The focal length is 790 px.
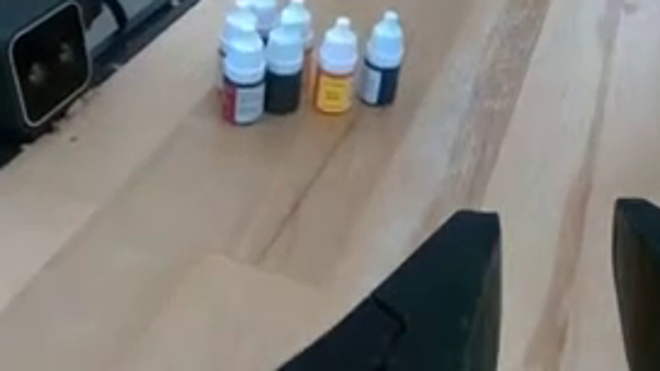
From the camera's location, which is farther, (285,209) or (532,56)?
(532,56)

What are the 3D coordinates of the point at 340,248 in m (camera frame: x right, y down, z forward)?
(0.006, 0.025, 0.326)

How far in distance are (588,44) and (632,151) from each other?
10.1 cm

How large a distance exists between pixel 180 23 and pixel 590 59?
0.766 ft

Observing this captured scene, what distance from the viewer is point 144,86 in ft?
1.27

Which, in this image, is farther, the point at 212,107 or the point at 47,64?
the point at 212,107

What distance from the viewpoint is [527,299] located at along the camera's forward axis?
0.32 m

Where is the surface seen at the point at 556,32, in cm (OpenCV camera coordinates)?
(14.0, -9.4, 46.9)

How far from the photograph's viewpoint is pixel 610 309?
313 mm

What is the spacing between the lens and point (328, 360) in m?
0.07

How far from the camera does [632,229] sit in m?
0.09

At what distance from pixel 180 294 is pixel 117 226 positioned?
0.138 ft

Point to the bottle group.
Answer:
(304,59)

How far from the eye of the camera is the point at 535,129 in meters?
0.39

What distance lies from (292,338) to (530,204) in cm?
12.8

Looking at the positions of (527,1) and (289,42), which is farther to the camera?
(527,1)

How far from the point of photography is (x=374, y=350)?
6.7 centimetres

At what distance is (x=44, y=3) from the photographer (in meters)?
0.34
